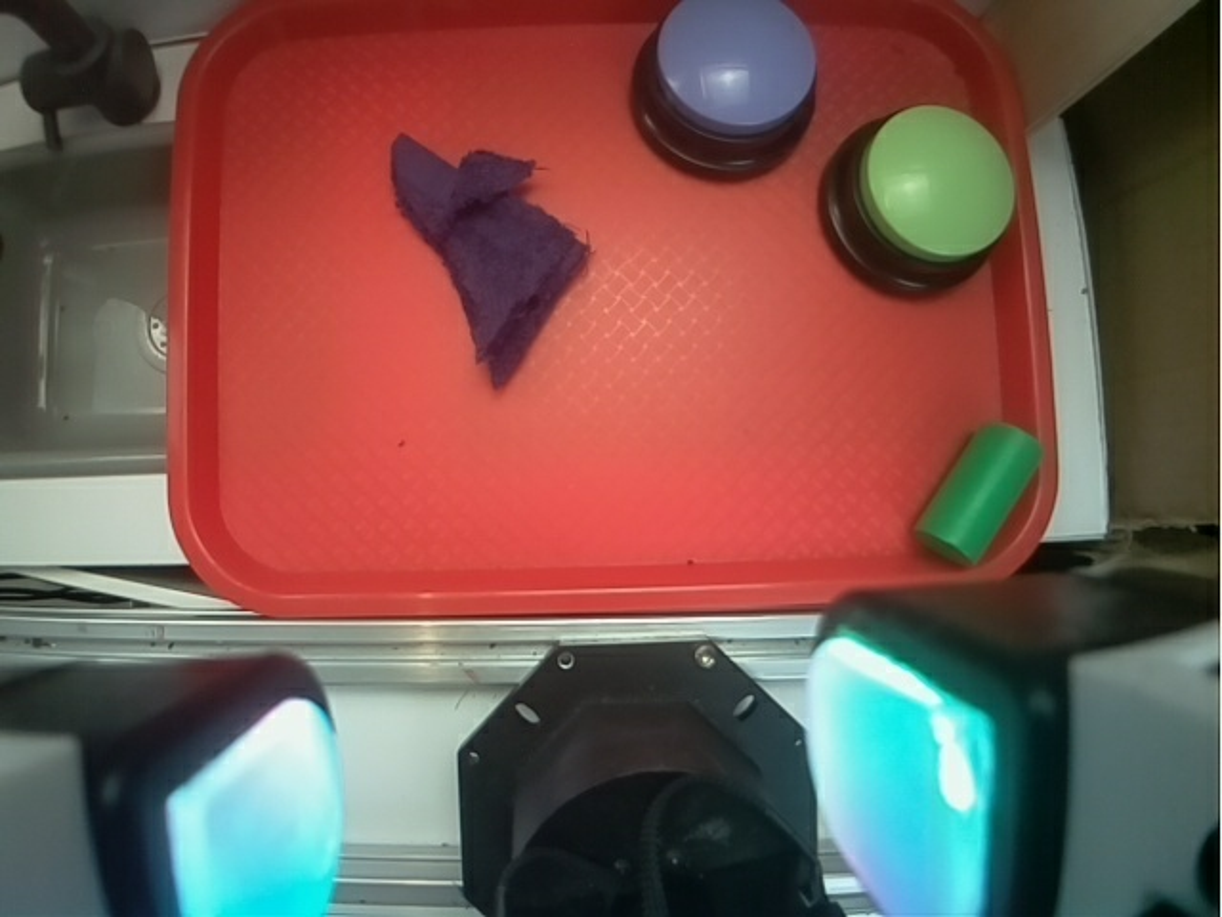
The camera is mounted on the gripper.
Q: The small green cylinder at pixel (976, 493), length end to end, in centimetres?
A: Around 6.8cm long.
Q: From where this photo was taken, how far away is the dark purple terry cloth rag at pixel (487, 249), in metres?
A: 0.280m or so.
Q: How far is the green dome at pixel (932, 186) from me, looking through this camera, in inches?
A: The camera is 10.6in from the green dome at pixel (932, 186).
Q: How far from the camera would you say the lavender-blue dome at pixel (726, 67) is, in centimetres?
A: The depth is 27.1cm.
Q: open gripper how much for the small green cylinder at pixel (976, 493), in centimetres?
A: About 3.3cm.
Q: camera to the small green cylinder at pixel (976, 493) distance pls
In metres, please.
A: Looks like 0.275m.
